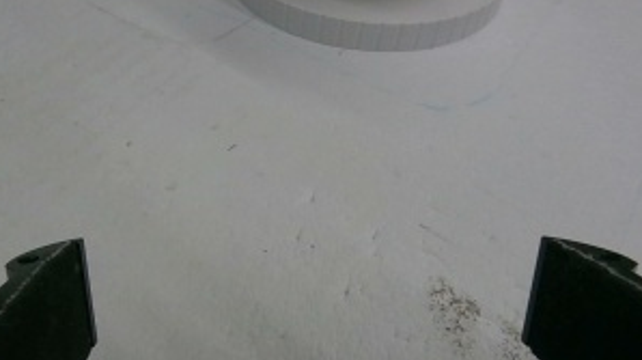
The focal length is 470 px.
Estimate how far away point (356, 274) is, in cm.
16.5
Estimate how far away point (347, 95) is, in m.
0.221
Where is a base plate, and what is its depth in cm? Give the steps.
Position in the image: (373, 16)
Edges: (257, 16), (492, 16)
Span in the image = 492 - 257 = 235 px
Actual span ≈ 12.9 cm
Distance = focal length · actual span / span in the image = 470 · 12.9 / 235 = 25.8 cm
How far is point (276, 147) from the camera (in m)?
0.201
